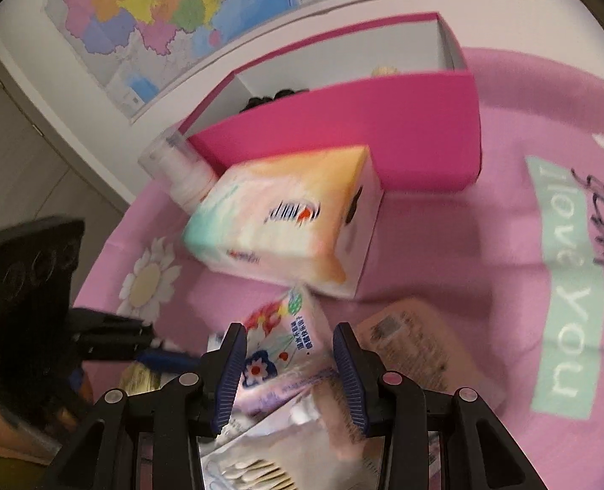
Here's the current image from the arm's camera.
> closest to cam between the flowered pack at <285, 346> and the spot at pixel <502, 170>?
flowered pack at <285, 346>
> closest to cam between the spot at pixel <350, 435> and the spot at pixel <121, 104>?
spot at pixel <350, 435>
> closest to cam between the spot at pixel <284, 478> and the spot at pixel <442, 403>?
spot at pixel <442, 403>
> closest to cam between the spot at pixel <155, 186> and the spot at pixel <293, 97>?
spot at pixel <293, 97>
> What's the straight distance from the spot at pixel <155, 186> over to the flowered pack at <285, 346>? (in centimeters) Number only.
47.3
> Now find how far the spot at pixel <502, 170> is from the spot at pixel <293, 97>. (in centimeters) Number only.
16.2
